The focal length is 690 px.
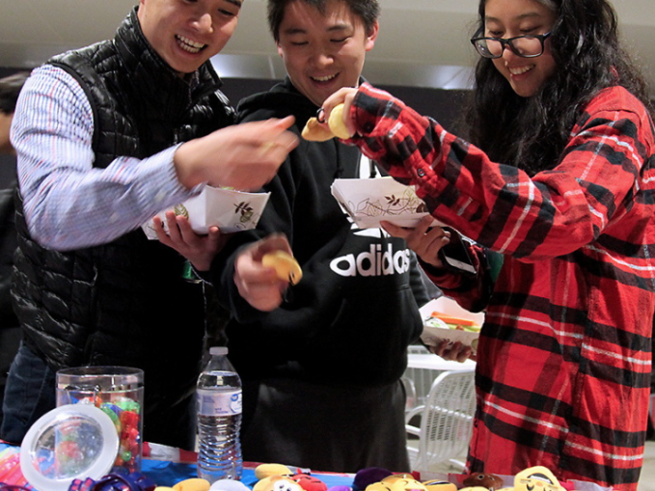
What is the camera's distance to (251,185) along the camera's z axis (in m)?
1.19

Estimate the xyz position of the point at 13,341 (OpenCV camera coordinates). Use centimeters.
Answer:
(-96, 30, 206)

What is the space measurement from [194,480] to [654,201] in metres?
0.90

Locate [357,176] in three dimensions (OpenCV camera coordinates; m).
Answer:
(0.07, -0.17, 1.70)

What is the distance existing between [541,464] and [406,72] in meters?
4.78

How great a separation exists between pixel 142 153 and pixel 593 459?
41.7 inches

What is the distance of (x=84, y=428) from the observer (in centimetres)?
111

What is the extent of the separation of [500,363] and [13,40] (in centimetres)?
489

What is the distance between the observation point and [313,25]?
5.14ft

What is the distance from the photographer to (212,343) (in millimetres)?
4705

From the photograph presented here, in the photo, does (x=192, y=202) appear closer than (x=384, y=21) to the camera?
Yes

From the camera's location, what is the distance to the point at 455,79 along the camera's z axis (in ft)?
19.0

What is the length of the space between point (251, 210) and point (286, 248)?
10 cm

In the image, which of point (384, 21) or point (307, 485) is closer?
point (307, 485)

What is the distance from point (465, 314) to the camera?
1793 mm

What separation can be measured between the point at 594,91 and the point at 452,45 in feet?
13.4

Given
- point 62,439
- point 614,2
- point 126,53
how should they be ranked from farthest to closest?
point 614,2 > point 126,53 > point 62,439

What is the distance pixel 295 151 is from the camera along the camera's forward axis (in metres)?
1.61

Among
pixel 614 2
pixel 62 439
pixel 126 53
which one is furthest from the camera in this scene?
pixel 614 2

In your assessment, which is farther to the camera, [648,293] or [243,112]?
[243,112]

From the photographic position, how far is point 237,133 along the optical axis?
1109mm

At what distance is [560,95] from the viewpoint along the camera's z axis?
1281 millimetres

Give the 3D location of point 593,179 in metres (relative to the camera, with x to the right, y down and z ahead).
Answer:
(0.40, -0.10, 1.07)
